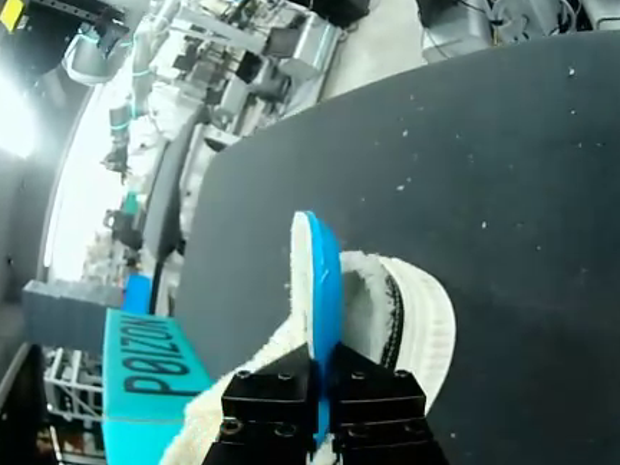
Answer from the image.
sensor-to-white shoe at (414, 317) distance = 13 cm
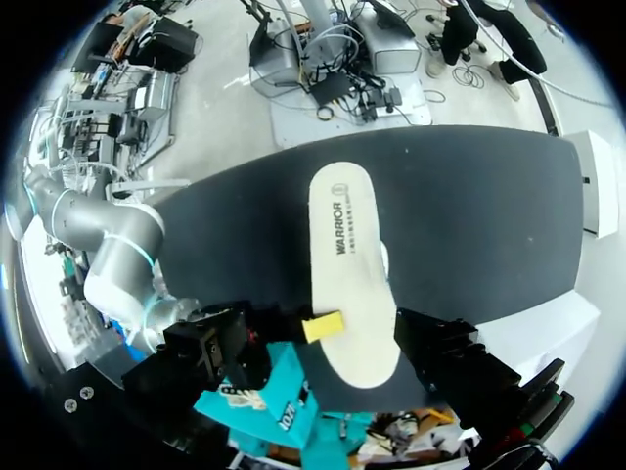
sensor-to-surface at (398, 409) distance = 40 cm
